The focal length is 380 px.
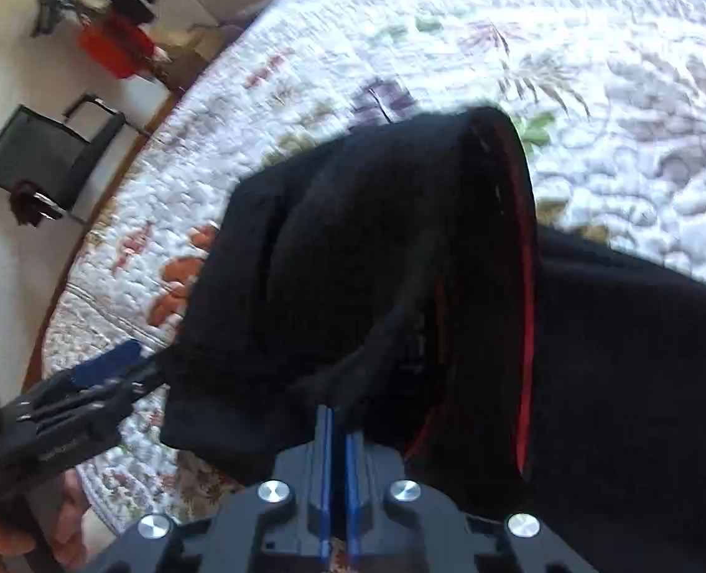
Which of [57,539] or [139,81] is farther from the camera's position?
[139,81]

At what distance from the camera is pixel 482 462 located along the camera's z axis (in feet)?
0.442

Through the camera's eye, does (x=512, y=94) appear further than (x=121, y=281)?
No

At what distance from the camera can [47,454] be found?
115 mm

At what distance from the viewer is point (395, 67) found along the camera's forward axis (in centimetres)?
33.5

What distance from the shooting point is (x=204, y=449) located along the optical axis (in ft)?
0.630

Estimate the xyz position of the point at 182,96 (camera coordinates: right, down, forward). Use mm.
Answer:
(-952, -1116, 1842)

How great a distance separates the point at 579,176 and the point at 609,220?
3.6 cm

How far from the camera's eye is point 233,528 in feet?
0.197

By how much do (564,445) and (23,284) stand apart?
217.0 centimetres

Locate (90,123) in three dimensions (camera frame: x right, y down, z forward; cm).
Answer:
(-133.8, -89.2, 151.2)

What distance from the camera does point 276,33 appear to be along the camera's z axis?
575mm

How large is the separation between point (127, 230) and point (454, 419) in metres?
0.478

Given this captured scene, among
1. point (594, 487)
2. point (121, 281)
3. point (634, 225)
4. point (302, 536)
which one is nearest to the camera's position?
point (302, 536)

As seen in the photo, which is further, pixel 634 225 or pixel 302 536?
pixel 634 225

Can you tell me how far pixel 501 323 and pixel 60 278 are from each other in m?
2.131

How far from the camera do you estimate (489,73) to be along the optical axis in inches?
10.81

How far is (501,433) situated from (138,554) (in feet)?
0.426

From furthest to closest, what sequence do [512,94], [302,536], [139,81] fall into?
[139,81] → [512,94] → [302,536]

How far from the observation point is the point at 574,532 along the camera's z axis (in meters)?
0.113

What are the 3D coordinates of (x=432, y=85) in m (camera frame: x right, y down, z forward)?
(0.070, -0.177, 0.296)

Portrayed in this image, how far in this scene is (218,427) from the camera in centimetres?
19.4

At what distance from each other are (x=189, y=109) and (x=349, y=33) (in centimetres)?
31.5
